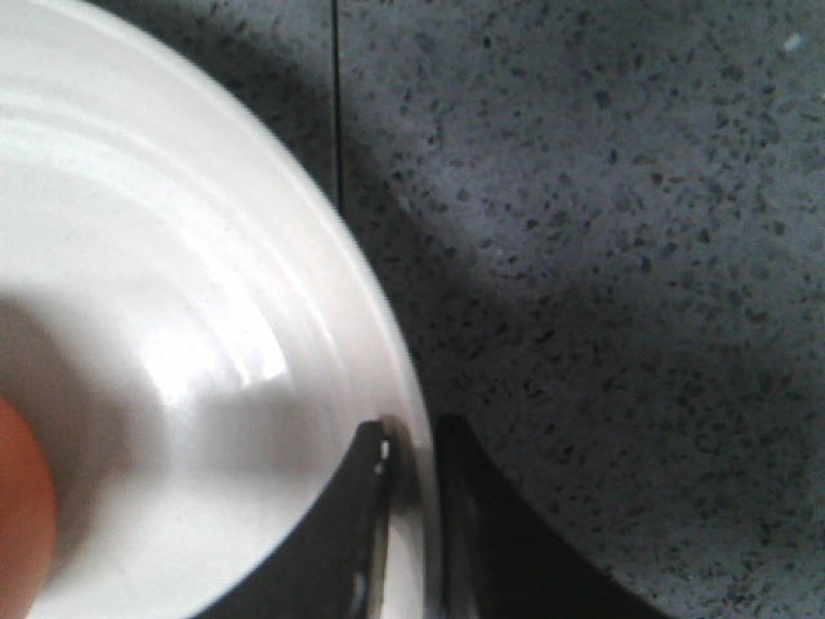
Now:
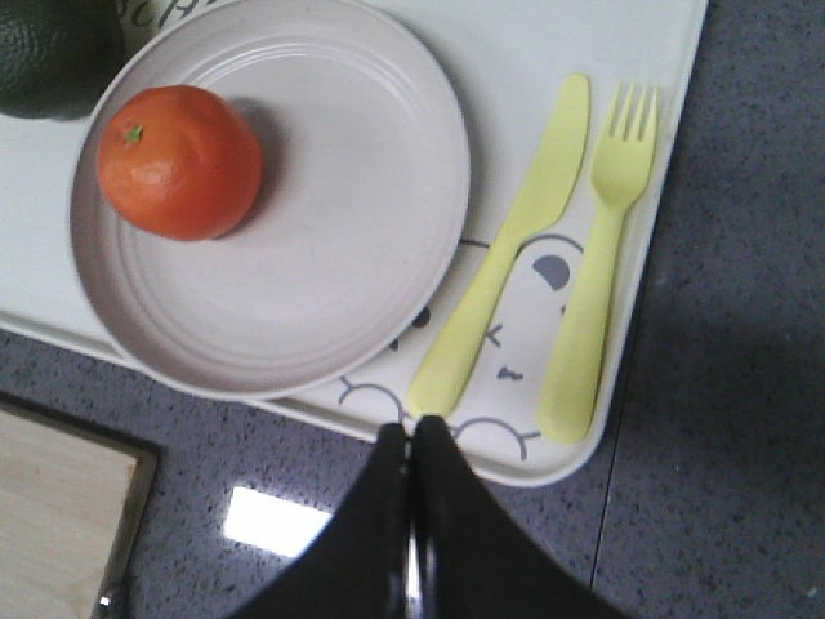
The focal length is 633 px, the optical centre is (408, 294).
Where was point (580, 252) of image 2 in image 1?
out of view
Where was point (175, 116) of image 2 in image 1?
out of view
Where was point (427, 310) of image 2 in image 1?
out of view
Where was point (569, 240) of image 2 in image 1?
out of view
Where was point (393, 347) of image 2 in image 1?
out of view
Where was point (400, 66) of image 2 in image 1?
out of view
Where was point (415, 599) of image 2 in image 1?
moved
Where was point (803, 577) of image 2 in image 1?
out of view
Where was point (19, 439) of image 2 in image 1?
out of view
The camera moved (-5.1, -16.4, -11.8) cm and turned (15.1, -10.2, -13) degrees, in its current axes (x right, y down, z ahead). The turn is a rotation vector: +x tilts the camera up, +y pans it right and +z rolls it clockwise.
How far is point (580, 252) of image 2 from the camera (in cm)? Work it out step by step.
Same point in image 1: out of view, so can't triangulate
Estimated depth: about 27.8 cm
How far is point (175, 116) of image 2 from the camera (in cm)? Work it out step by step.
Same point in image 1: out of view, so can't triangulate
Estimated depth: about 26.9 cm
